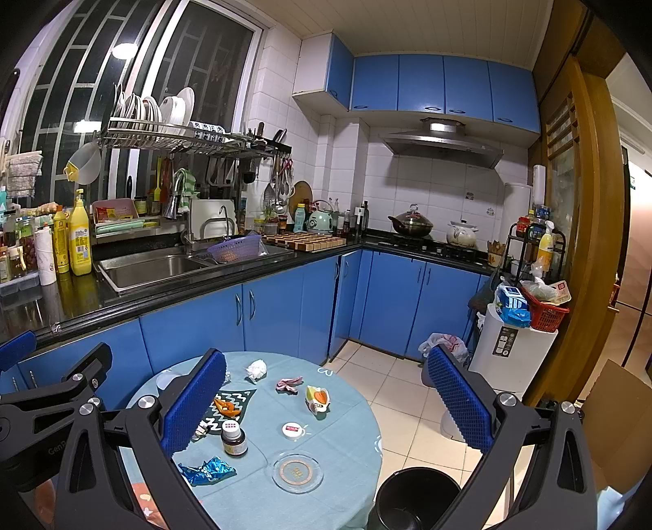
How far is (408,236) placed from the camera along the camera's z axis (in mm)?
1782

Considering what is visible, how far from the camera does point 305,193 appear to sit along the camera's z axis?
6.188 ft

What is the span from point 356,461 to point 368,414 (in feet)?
0.44

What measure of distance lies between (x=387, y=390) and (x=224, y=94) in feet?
6.96

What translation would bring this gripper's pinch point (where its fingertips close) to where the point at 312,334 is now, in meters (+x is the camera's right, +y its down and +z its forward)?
(-0.072, 0.281, 1.215)

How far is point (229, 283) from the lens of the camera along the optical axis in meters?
0.74

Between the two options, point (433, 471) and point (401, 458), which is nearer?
point (433, 471)

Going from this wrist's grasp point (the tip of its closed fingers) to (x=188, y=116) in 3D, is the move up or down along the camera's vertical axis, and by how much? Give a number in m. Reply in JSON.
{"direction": "up", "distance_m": 0.605}

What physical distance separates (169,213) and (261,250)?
44.4 cm

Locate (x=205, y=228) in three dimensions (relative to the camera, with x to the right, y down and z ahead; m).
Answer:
(-0.575, -0.231, 1.088)

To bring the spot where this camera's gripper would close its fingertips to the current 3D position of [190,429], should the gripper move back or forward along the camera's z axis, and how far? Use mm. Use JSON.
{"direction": "back", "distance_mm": 60}

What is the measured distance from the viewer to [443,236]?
1.90 m

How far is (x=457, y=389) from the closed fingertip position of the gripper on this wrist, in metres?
0.07

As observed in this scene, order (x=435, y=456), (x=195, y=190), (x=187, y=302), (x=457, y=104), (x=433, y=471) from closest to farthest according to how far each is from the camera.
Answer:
(x=433, y=471), (x=187, y=302), (x=435, y=456), (x=195, y=190), (x=457, y=104)

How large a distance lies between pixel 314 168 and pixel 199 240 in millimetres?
1221

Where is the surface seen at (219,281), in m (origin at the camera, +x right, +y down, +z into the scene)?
(-0.315, 0.015, 0.700)

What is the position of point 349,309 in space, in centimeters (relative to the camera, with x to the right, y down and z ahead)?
(17.1, 23.1, 176.7)

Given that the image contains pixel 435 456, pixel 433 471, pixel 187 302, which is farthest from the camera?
pixel 435 456

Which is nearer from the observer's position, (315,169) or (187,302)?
(187,302)

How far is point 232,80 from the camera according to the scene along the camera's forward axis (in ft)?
3.69

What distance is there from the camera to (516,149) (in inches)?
55.30

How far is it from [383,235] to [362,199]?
373 millimetres

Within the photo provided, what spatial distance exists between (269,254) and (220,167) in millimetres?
572

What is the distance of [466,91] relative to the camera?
118.7cm

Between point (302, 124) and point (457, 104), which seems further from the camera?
point (302, 124)

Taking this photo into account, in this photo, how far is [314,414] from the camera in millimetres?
477

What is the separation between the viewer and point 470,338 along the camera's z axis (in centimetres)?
145.4
